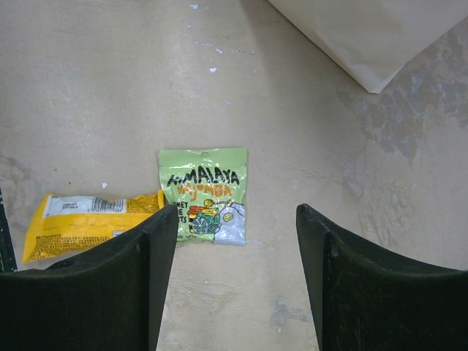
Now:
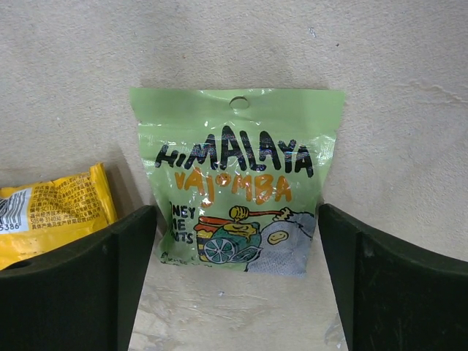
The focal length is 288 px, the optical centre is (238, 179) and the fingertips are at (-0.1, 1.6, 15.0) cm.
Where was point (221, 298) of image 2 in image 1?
[206, 285]
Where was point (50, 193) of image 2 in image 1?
[134, 201]
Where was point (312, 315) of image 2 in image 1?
[261, 301]
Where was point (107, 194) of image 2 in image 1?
[162, 202]
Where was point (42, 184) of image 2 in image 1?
[130, 198]
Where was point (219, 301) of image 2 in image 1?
[204, 287]
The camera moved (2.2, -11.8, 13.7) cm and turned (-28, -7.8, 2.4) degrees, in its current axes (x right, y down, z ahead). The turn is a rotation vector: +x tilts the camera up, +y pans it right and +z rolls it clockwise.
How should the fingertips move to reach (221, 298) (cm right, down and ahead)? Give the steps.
Same point in image 1: (206, 285)
Lens distortion: small
With the camera's turn undone = (206, 285) rotated by (28, 7.8, -2.4) degrees = (248, 140)
Parallax in y = 140 - 298 = -158 px
Pixels from centre = 140 - 179 = -39 px
Depth = (focal length * move down - pixels from centre * move ahead) / parallax = (288 * (-11.8) - (-39) * 13.7) / (-158) = (-3398.4 - (-534.3)) / (-158) = -2864.1 / (-158) = 18.1 cm
Right of the camera = (x - centre x) * depth / focal length = (221 - 238) * 18.1 / 288 = -1.1 cm
Down from the camera = (y - centre y) * depth / focal length = (298 - 179) * 18.1 / 288 = 7.5 cm
Offset = (right, down, depth) - fingertips = (-1.1, 7.5, 18.1) - (-0.1, 1.6, 15.0) = (-1.0, 5.9, 3.1) cm
Would closing now pinch that exact spot? no
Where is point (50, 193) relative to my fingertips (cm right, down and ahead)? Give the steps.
Same point in image 1: (134, 201)
Lens distortion: small
With the camera's turn undone = (134, 201) rotated by (28, 7.8, -2.4) degrees = (169, 59)
Parallax in y = 59 - 193 = -134 px
Pixels from centre = 59 - 179 = -120 px
Depth = (focal length * move down - pixels from centre * move ahead) / parallax = (288 * (-11.8) - (-120) * 13.7) / (-134) = (-3398.4 - (-1644)) / (-134) = -1754.4 / (-134) = 13.1 cm
Right of the camera: about -8.7 cm
Down from the camera: about 0.6 cm
Offset = (right, down, depth) - fingertips = (-8.7, 0.6, 13.1) - (-0.1, 1.6, 15.0) = (-8.6, -1.0, -1.9) cm
Would closing now pinch that exact spot? no
